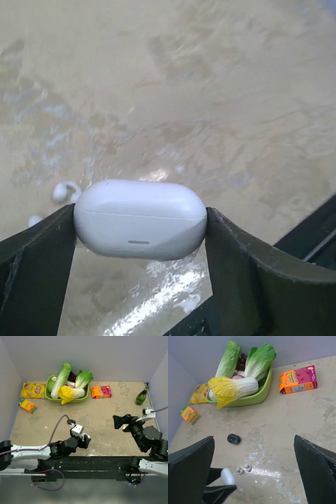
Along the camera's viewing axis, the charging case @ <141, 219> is 0.127 meters out.
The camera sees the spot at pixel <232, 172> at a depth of 0.321 meters.
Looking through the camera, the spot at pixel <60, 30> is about 0.321 meters away.
